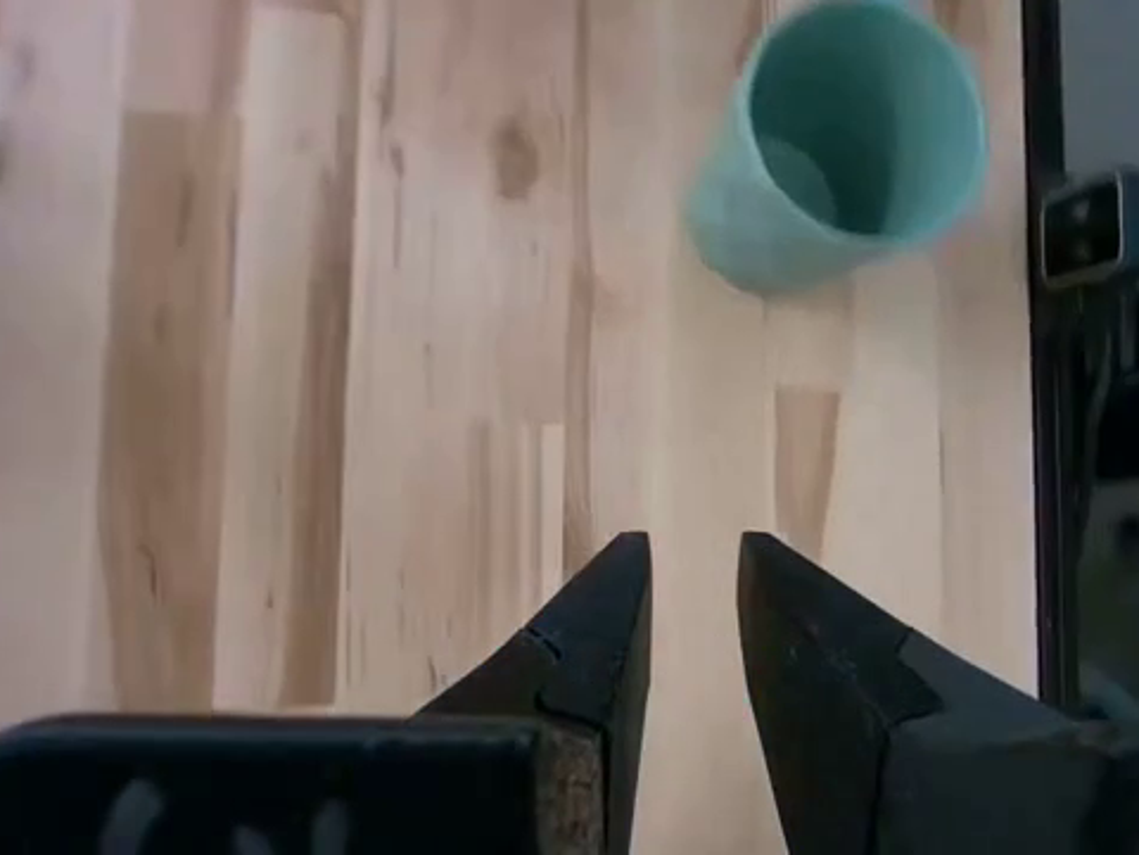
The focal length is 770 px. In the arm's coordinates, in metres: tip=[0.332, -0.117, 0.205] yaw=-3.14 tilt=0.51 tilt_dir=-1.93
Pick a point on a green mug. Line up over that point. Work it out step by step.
Green mug: pixel (848, 162)
Spot straight below the gripper: (560, 542)
Error right in the image: about 0.118 m
Error up in the image: about 0.161 m
Image right, in the arm's axes = (cos(yaw), sin(yaw)) = (cos(-3.14), sin(-3.14)) = (-1.000, -0.002)
Image up, in the arm's axes = (-sin(yaw), cos(yaw)) = (0.002, -1.000)
Move = error right * image right + error up * image up = 0.118 * (-1.000, -0.002) + 0.161 * (0.002, -1.000) = (-0.118, -0.161) m
New position = tip + move = (0.332, -0.117) + (-0.118, -0.161) = (0.214, -0.278) m
Length of the move = sqrt((-0.118)^2 + (-0.161)^2) = 0.200 m
Lined up to begin with (within 0.02 m)? 0.200 >= 0.02, so no
